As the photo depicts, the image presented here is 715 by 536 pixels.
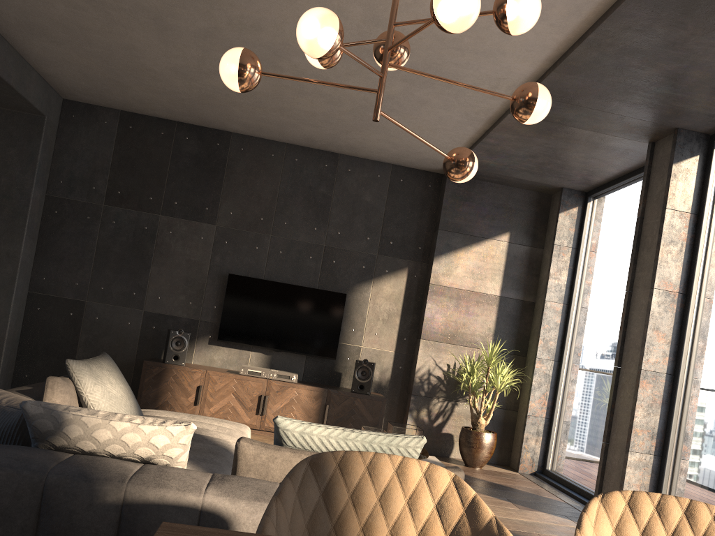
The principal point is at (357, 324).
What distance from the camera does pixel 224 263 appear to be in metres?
6.56

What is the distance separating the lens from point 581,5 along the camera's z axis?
10.9 ft

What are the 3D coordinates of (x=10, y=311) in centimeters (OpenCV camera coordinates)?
(-340, -13, 603)

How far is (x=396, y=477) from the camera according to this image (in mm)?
1325

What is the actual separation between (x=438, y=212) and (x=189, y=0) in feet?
11.6

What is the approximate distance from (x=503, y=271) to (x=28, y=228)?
4898 mm

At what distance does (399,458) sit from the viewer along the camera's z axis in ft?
4.41

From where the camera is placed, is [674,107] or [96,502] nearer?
[96,502]

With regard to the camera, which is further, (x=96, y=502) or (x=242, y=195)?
(x=242, y=195)

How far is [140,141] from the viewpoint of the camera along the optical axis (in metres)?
6.48

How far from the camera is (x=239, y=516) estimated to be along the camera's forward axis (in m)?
1.72

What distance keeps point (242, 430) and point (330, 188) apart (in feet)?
11.1

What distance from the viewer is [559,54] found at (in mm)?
3875

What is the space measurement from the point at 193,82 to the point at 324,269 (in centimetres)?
228

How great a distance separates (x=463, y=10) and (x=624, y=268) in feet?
12.8

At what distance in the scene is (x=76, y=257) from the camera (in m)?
6.39

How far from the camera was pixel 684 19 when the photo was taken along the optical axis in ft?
10.6

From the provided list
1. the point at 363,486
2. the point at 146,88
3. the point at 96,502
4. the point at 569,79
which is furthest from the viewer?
the point at 146,88

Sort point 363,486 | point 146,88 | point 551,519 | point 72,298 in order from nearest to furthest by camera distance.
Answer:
point 363,486, point 551,519, point 146,88, point 72,298

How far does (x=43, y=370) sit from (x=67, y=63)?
2999 millimetres

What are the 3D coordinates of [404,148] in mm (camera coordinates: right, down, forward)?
(473, -1768, 6184)

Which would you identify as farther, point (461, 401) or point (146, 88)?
point (461, 401)

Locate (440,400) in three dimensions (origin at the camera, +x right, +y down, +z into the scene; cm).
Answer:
(89, 82, 661)
